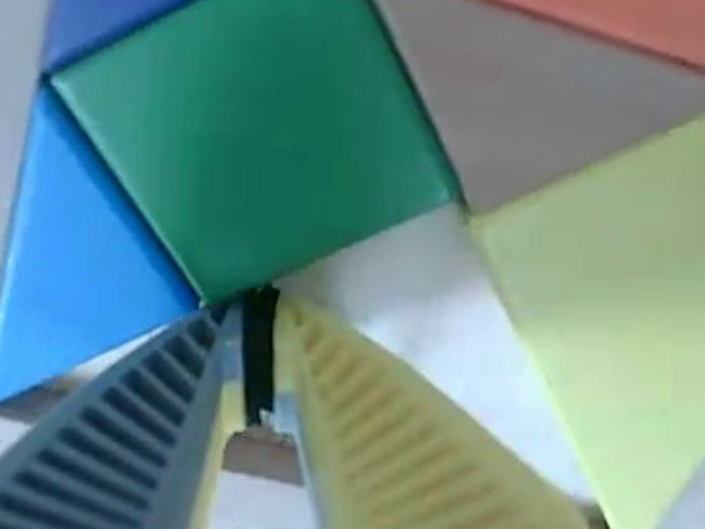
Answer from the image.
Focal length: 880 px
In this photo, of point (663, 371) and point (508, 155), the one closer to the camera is point (508, 155).
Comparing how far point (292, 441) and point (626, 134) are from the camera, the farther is point (292, 441).
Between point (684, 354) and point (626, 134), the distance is 3.6cm.
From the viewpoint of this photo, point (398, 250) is 11.7cm away.
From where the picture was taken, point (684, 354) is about 12.4cm away.
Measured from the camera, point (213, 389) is 10.8cm away.
